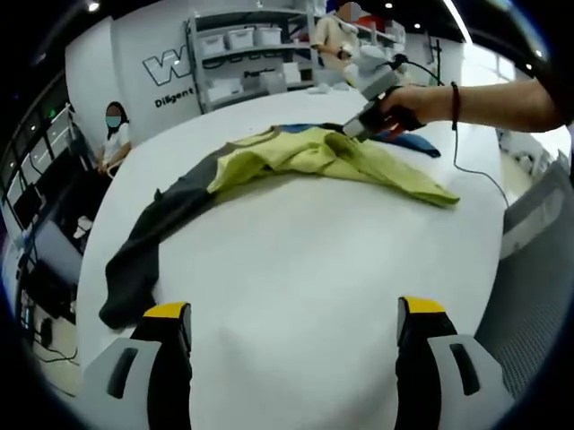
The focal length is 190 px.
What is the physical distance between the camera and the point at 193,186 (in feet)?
0.937

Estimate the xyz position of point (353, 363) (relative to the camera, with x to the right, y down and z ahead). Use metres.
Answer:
(0.046, 0.110, 0.103)

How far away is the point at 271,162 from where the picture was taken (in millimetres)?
277

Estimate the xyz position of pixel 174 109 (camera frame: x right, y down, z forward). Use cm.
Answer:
(-151.2, -136.4, 185.2)

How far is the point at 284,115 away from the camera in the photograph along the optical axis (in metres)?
0.567

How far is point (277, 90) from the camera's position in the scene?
177.7cm

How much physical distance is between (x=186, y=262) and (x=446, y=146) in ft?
1.961

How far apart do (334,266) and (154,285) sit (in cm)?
19.6

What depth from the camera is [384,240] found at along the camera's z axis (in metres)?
0.182

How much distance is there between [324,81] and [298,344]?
1.553 m

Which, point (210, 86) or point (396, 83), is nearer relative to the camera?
point (396, 83)

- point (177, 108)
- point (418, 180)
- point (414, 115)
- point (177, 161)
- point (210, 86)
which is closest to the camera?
point (414, 115)

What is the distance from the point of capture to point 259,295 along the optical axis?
15.5 centimetres

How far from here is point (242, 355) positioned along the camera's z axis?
0.115 metres

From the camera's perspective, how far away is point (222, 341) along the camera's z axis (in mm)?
124

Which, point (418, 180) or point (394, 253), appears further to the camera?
point (418, 180)

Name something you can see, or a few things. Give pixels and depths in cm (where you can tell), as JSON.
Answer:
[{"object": "white bench", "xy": [296, 269], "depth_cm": 17.1}, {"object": "seated person", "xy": [112, 143]}]

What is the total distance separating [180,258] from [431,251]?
0.917ft
